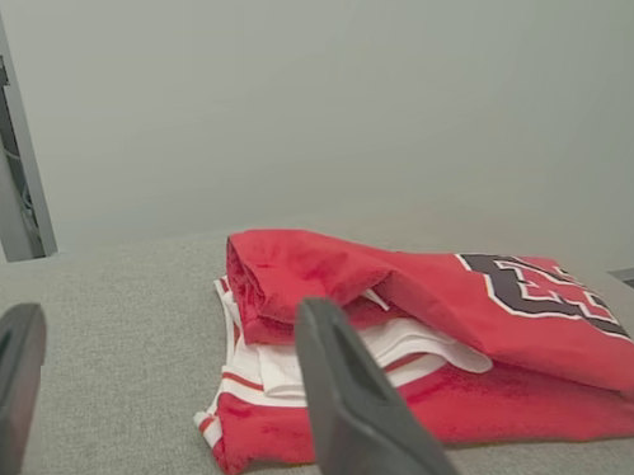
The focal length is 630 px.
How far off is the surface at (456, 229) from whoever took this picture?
0.523 meters

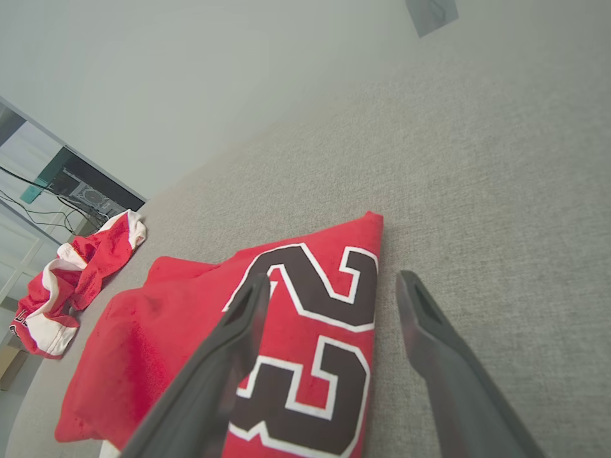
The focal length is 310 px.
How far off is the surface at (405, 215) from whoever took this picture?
0.168 meters

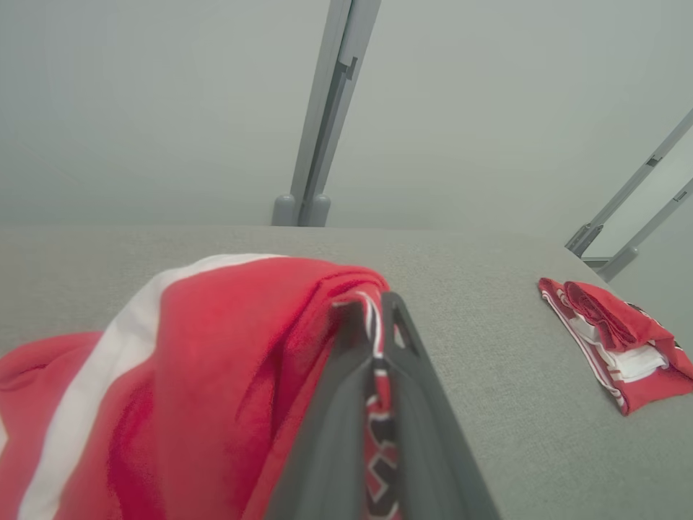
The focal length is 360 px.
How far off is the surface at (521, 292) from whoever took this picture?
0.461 meters

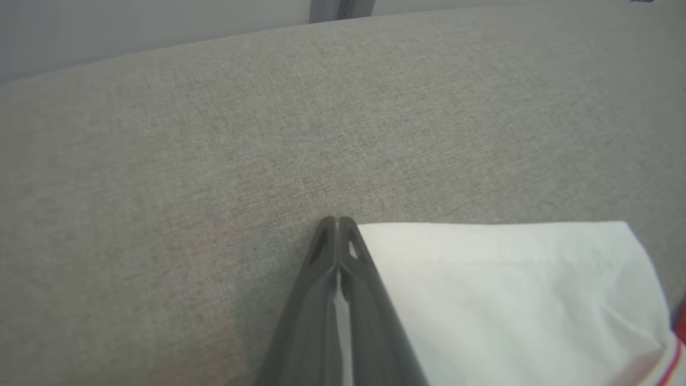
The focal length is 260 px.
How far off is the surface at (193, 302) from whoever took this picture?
0.086 meters

